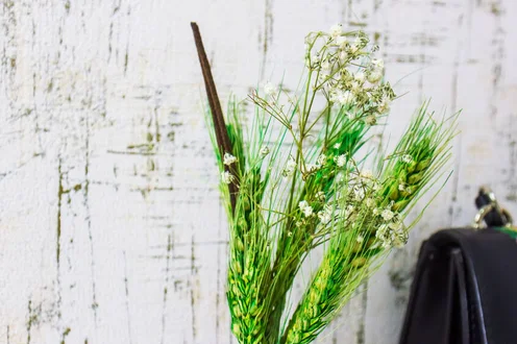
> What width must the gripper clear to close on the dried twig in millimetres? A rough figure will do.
5 mm.
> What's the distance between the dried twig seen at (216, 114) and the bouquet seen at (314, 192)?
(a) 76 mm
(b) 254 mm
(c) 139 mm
a
